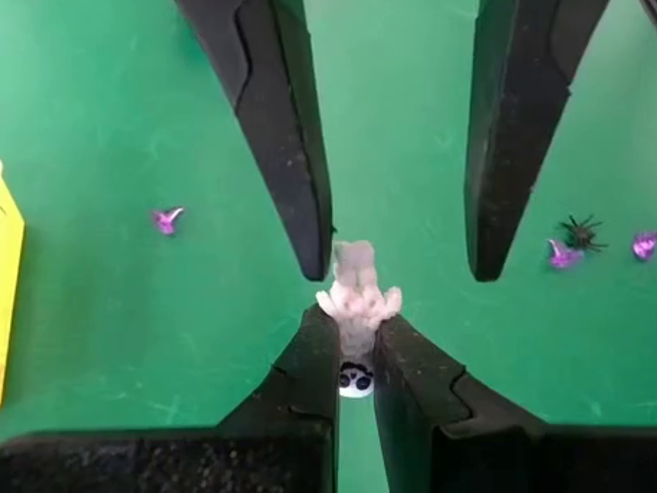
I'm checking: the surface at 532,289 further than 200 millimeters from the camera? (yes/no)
yes
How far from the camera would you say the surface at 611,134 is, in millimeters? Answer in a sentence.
In this image, the depth of the surface at 611,134 is roughly 379 millimeters.
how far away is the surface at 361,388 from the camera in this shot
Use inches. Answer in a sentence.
The surface at 361,388 has a depth from the camera of 3.8 inches.
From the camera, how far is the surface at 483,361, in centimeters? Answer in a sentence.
The surface at 483,361 is at a depth of 29.5 centimeters.
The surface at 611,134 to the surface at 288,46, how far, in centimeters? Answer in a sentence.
A string stretched from the surface at 611,134 to the surface at 288,46 would measure 38.4 centimeters.
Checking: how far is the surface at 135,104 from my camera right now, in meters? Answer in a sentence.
The camera sees the surface at 135,104 at a depth of 0.357 meters.
